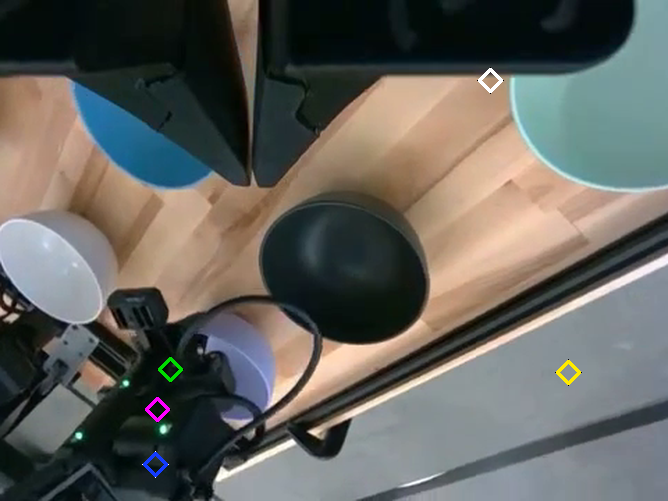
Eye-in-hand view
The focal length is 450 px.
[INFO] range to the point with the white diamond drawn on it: 348 millimetres.
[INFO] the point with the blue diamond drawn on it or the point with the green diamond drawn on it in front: The point with the blue diamond drawn on it.
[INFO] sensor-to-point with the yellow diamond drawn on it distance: 1531 millimetres.
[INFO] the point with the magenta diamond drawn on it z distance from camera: 341 millimetres.
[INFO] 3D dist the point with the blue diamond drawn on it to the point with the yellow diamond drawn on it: 1532 millimetres.
